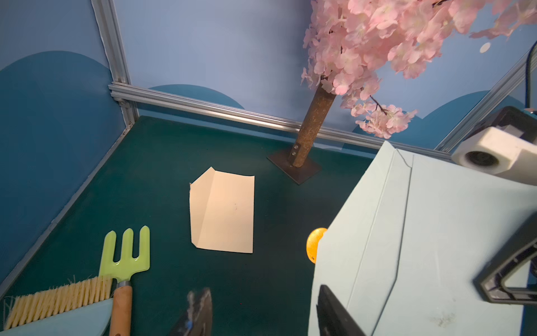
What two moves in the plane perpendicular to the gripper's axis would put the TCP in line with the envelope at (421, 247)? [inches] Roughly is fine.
right: 5 and down: 1

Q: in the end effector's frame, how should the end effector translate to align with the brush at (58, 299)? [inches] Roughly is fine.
left: 12 and down: 7

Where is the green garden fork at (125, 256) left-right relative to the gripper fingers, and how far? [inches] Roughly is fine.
left: 9

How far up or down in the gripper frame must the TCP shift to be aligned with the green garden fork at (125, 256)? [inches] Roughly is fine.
down: 6

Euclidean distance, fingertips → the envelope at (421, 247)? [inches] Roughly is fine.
6

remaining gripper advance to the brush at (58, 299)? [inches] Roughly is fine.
4

